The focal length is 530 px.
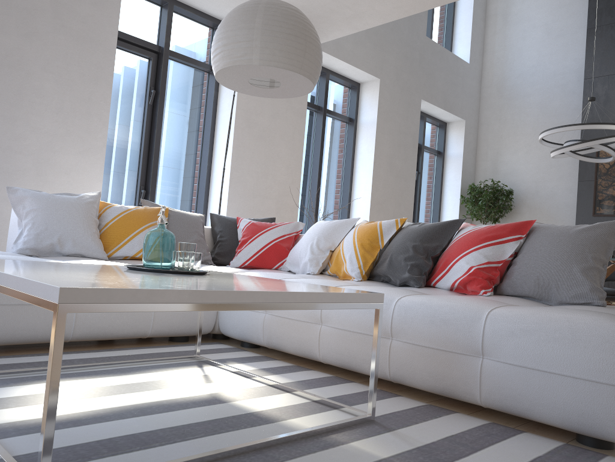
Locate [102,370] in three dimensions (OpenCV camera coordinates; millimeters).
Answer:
(-845, 575, 2194)

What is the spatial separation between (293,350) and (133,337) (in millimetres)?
855

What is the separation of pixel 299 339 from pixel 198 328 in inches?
19.6

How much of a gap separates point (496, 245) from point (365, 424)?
1.32m

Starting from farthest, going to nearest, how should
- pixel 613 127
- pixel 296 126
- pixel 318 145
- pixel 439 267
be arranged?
pixel 318 145, pixel 296 126, pixel 613 127, pixel 439 267

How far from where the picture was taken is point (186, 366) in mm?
2408

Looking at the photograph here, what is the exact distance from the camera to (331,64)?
6.74 meters

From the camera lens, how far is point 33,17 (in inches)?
161

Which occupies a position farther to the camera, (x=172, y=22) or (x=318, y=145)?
(x=318, y=145)

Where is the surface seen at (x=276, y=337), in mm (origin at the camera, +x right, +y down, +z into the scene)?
(-160, 552, 2757)

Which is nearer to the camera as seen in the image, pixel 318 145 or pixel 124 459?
pixel 124 459

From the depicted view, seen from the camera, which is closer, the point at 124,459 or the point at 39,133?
the point at 124,459

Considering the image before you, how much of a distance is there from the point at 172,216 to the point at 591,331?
110 inches

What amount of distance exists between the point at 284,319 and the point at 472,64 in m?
7.50

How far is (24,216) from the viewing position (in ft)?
10.2

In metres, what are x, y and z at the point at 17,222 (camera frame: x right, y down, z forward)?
(-1.80, -0.05, 3.31)

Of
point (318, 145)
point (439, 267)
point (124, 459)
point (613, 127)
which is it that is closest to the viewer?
point (124, 459)

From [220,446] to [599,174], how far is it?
7383mm

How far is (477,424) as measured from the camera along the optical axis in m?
1.88

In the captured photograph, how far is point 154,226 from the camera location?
139 inches

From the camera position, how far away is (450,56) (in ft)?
27.5

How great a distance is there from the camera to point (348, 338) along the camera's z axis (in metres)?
2.41

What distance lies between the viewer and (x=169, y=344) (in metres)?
2.96
